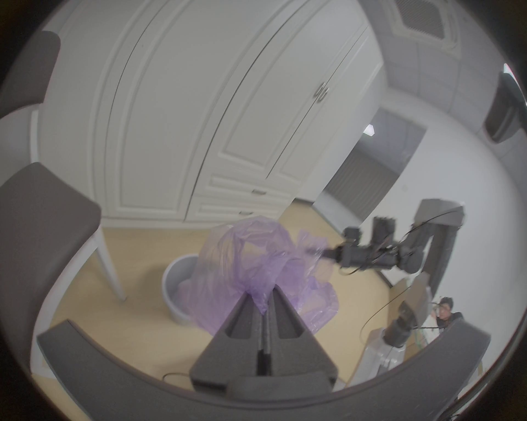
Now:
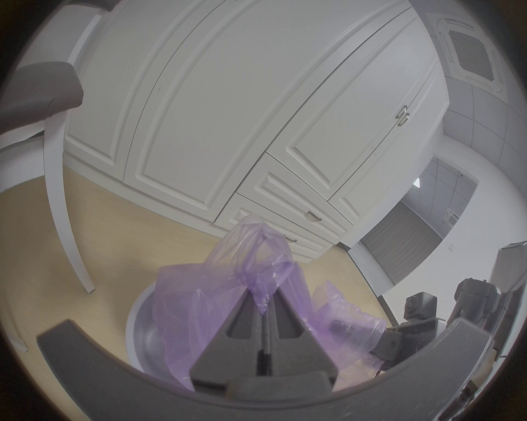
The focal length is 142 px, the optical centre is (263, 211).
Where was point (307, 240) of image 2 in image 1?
[261, 209]
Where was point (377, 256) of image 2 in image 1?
[345, 202]
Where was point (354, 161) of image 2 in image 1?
[279, 143]
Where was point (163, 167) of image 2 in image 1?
[135, 195]
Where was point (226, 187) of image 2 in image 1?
[185, 193]
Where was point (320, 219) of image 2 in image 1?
[265, 193]
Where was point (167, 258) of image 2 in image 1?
[162, 257]
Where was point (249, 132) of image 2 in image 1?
[187, 152]
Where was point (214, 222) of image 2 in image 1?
[185, 219]
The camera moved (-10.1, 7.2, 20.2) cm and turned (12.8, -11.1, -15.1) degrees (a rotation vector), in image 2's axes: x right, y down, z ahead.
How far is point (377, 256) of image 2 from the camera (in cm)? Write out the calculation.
Match in image 1: (345, 202)
Lens distortion: too large to triangulate
Depth by eye ≈ 497.2 cm
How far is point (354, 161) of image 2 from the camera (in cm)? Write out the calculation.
Match in image 1: (279, 143)
Lens distortion: too large to triangulate
Depth by eye ≈ 54.7 cm
